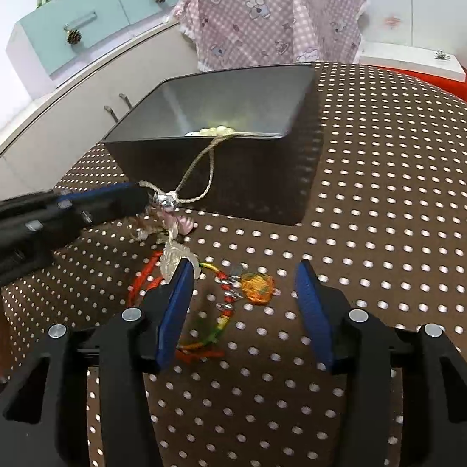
1. Swinging the camera right or left would put the grey metal box at pixel 158,110 farther from the centre of view. Which is it?
right
2. If this photo were printed as a transparency, would the grey metal box at pixel 158,110 appear on the left or right when viewed face-down?
right
